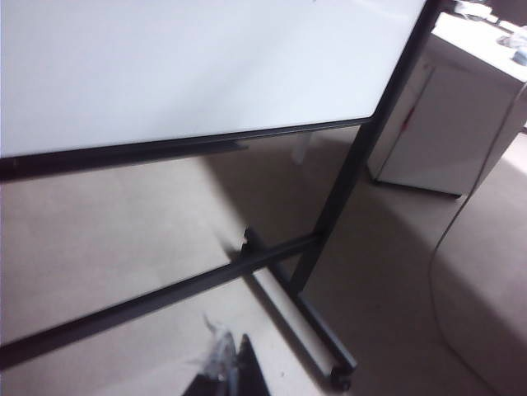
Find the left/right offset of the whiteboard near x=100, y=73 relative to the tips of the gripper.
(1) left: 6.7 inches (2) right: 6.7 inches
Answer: 1
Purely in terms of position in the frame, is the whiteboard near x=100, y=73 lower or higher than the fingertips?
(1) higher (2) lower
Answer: 1
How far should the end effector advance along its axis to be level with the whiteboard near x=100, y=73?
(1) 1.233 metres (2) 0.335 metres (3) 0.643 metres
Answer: 2
